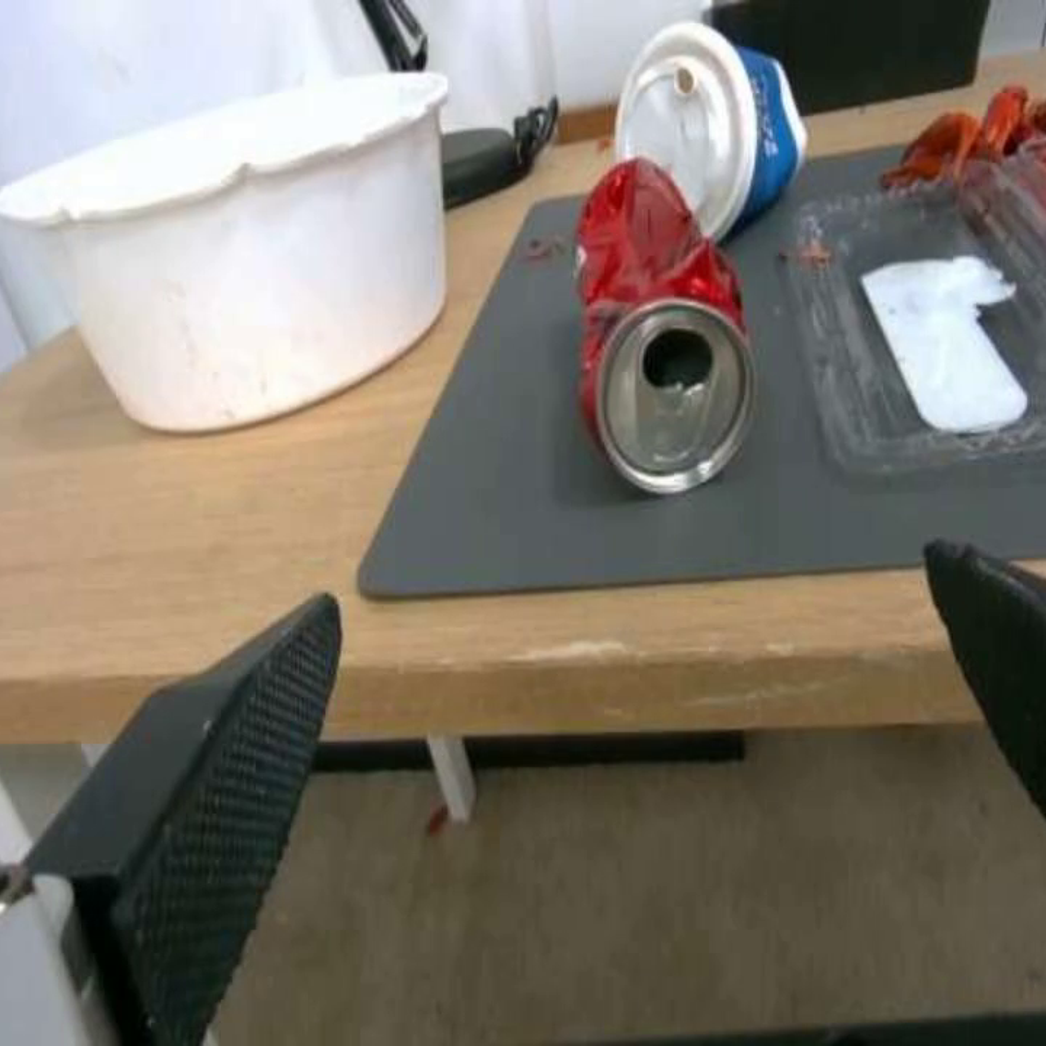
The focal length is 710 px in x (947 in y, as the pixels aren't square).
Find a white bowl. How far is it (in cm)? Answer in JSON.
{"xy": [250, 247], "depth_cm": 31.2}
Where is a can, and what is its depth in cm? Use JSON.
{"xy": [655, 342], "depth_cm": 23.5}
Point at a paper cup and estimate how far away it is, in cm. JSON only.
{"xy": [715, 124], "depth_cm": 36.7}
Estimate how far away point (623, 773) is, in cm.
114.0
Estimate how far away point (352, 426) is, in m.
0.34
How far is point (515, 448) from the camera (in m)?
0.30
